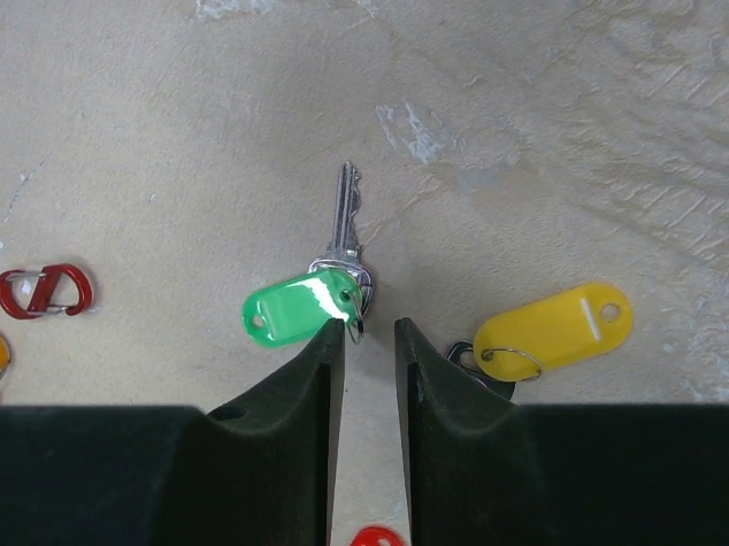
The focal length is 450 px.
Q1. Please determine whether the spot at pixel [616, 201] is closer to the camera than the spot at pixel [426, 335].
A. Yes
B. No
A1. A

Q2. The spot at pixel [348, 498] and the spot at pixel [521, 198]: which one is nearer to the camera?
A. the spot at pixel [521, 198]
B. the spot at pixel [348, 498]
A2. A

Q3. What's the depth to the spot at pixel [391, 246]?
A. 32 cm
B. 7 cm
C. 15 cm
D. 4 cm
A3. C

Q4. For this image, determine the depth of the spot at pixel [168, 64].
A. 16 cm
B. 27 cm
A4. A

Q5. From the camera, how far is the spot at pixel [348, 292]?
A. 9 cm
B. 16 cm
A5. B

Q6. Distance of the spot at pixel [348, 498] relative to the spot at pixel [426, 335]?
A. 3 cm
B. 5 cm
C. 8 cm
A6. C

